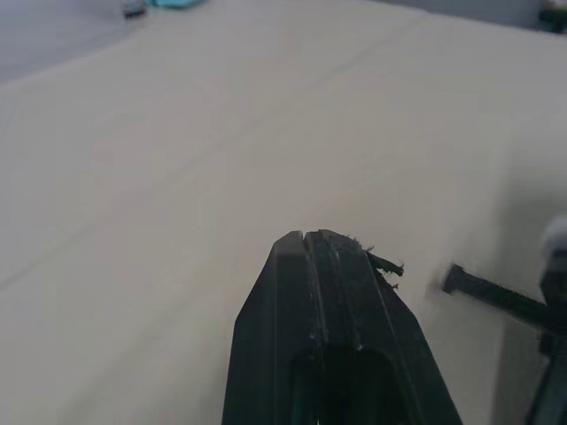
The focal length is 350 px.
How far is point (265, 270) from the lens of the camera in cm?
7.5

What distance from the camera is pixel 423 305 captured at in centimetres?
16.8

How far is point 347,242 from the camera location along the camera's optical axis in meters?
0.080

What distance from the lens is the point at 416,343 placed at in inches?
2.38

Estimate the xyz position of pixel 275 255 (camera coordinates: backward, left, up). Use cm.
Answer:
(-7.5, 0.2, -0.9)

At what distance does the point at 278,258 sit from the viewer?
0.073m

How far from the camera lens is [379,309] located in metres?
0.062

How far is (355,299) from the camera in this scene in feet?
0.207

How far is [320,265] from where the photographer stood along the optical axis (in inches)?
2.76

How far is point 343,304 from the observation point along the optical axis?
0.062m

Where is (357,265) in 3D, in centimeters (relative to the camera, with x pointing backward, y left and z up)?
(-7.1, -1.5, -1.1)
